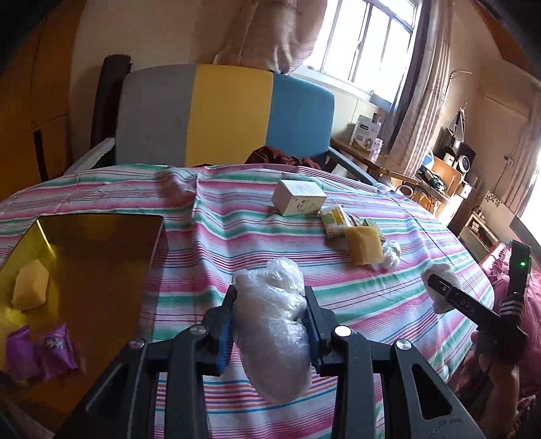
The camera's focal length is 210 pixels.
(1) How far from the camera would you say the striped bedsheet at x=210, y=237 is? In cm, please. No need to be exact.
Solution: 30
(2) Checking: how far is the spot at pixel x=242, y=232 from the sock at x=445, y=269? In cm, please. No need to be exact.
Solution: 32
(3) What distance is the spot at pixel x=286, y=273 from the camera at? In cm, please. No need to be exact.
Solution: 11
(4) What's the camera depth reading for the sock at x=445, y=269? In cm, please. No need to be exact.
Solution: 21
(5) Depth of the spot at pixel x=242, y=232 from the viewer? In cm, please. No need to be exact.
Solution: 34
